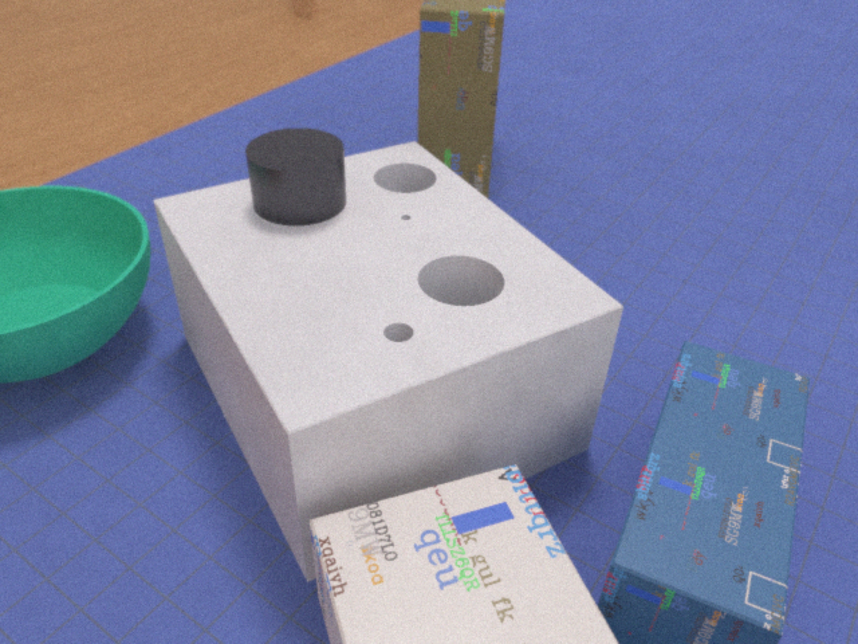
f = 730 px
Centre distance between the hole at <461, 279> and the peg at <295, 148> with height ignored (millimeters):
83
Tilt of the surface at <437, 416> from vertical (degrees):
0
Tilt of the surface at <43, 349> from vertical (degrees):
16
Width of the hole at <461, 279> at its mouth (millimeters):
31
